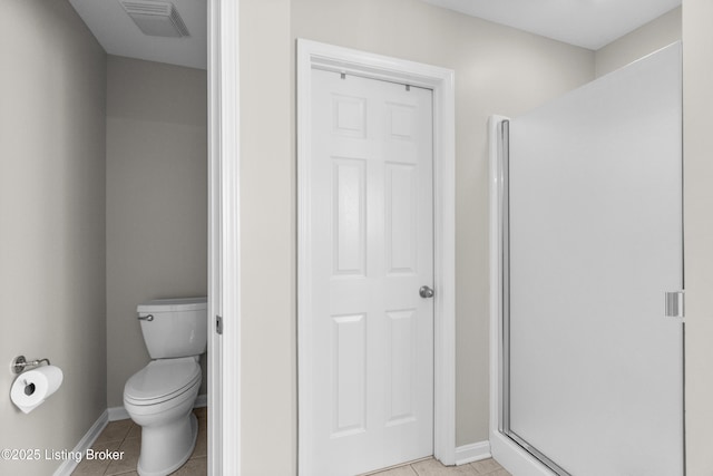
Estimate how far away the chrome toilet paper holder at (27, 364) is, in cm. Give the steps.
Opposite edges: (11, 370), (48, 359)
True size ≈ 16.3 cm
Apparent size = √((48 − 11)² + (370 − 359)²) = 39 px
Focal length ≈ 350 px
Distance from the camera = focal length × true size / apparent size = 350 × 16.3 / 39 = 146.3 cm
